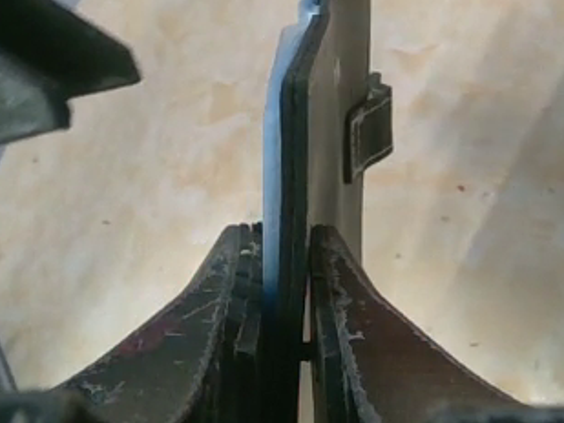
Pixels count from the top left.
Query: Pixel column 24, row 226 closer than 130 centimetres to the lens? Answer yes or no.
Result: Yes.
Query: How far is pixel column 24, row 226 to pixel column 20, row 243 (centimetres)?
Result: 1.3 centimetres.
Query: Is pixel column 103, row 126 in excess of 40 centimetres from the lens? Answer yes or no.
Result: Yes.
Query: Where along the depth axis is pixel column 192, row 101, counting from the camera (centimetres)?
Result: 49.8 centimetres.
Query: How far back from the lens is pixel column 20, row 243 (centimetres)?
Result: 64.0 centimetres.
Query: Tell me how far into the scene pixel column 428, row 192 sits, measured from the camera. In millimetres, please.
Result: 322 millimetres.
